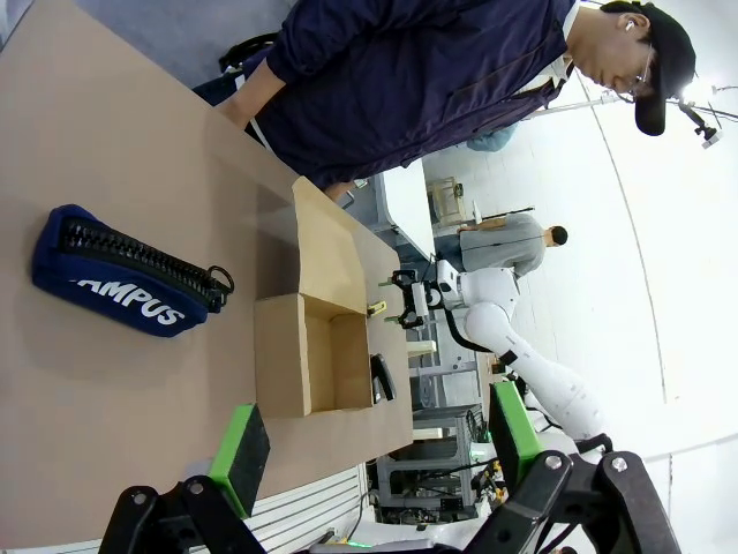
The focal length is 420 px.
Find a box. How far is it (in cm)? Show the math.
Pixel: (329, 383)
Opposite edges: (301, 179), (315, 410)
Size in the image = √((315 − 301)² + (410 − 179)²) = 231 px
True size ≈ 41.5 cm
Distance = focal length × true size / size in the image = 420 × 41.5 / 231 = 75.5 cm
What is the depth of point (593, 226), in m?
3.83
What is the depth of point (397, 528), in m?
0.96
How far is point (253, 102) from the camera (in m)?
0.69
